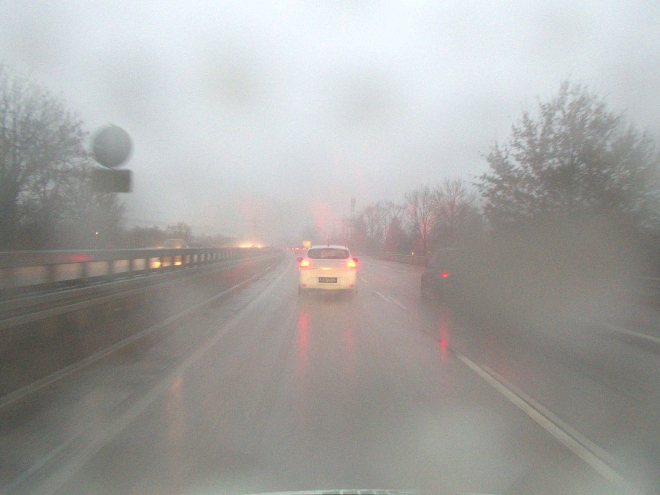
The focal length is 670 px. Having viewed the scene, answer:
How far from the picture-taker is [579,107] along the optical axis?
137 feet

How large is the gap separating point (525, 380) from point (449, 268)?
9.90 m

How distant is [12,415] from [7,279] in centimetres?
302

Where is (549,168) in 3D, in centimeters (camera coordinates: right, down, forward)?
(1273, -435, 3837)

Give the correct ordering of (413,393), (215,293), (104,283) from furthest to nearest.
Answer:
(215,293)
(104,283)
(413,393)

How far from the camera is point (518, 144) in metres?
43.2

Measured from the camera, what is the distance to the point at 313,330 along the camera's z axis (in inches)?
707

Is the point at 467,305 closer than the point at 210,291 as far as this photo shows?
Yes

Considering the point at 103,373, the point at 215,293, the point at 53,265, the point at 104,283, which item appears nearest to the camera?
the point at 103,373

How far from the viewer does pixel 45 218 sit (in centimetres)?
5333

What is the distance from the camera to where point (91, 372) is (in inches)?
311

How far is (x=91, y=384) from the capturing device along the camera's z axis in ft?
23.8

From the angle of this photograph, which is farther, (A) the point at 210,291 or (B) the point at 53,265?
(A) the point at 210,291

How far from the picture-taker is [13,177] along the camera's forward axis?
4424cm

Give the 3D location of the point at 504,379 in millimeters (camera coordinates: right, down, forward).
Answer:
(2004, 1444, 7612)

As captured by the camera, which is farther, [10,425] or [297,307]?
[297,307]

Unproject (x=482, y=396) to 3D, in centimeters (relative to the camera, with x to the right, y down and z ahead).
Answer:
(157, 147, 687)

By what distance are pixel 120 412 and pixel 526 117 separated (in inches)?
1606

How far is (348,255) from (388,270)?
117 centimetres

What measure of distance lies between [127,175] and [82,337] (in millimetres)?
3598

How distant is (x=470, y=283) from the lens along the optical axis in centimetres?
1729

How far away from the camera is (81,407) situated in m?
6.22

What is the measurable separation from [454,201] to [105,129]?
29.8 ft
